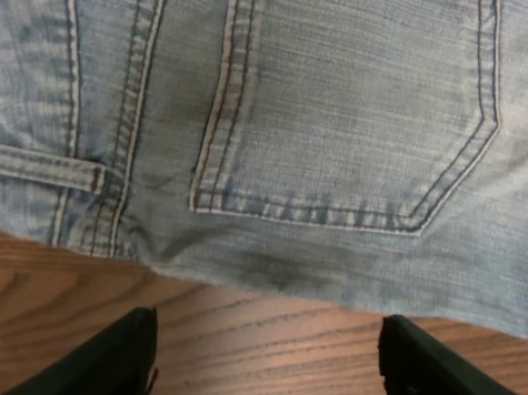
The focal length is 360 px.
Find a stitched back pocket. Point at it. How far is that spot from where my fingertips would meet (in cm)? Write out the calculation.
Where the fingertips would meet: pixel (268, 328), depth: about 9.5 cm
Stitched back pocket: pixel (352, 121), depth: about 16.8 cm
Forward = object depth - fingertip depth = 16.8 - 9.5 = 7.3 cm
Right of the fingertips: about 3.9 cm
Down from the fingertips: about -7.1 cm
Total distance = sqrt(forward^2 + right^2 + down^2) = sqrt(7.3^2 + 3.9^2 + (-7.1)^2) = 10.9 cm
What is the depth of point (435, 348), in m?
0.071
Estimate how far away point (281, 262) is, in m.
0.169
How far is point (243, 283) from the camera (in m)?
0.166
